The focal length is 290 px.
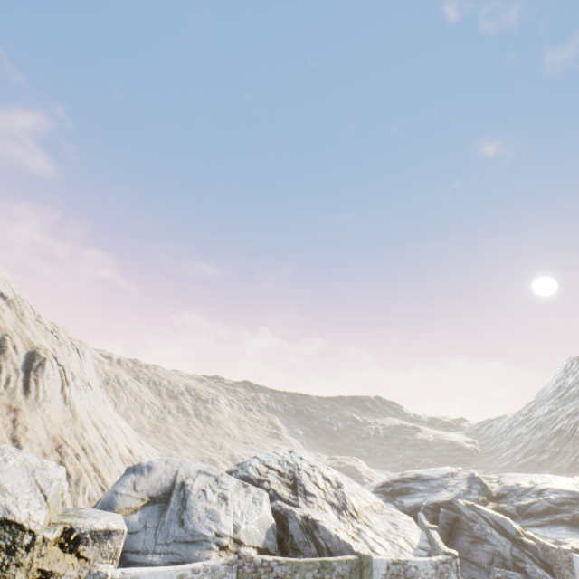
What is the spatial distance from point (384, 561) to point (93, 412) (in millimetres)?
37603

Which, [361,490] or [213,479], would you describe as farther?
[361,490]

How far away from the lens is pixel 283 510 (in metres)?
18.5

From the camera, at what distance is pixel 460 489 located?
29.3 meters

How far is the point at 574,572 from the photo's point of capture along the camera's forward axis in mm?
19625

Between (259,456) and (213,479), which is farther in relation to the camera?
(259,456)

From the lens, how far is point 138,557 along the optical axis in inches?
497

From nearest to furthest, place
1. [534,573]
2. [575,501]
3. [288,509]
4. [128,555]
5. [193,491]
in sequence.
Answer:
[128,555], [193,491], [288,509], [534,573], [575,501]

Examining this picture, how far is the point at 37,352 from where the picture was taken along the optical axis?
34719mm

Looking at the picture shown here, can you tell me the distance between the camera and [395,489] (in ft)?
112

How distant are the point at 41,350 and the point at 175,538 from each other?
3341 centimetres

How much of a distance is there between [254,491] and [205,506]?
4.14 m

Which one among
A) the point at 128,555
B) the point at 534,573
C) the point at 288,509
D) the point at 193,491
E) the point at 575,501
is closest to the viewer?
the point at 128,555

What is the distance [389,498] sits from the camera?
33.4 m

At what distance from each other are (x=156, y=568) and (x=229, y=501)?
565 centimetres

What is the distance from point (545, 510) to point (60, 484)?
40.4m

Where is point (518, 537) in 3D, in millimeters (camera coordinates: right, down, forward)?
(18134, 19636, 22891)

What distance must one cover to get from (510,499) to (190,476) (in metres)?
33.9

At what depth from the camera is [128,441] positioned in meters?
42.5

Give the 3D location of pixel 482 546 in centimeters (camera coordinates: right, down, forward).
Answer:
(1484, 1978, 2225)

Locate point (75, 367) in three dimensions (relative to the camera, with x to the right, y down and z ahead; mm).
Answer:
(-32773, 11987, 44344)

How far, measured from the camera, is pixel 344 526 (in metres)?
20.7

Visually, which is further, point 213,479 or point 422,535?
point 422,535
